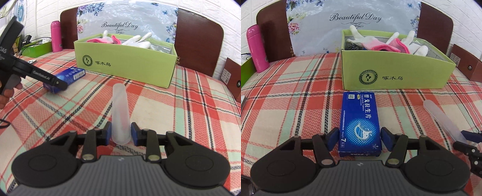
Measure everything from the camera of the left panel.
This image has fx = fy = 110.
how far away is the frosted plastic tube case @ (120, 114) from the camera in this shot
I need it in m. Number only.
=> 0.143
Say how far the green box @ (125, 63) is from the frosted plastic tube case @ (120, 114). I need it in m. Number only.
=> 0.158
Point (130, 182) closer than 0.07 meters to the lens?
=> Yep
distance from camera to point (158, 107)? I need it in m. Number only.
=> 0.207
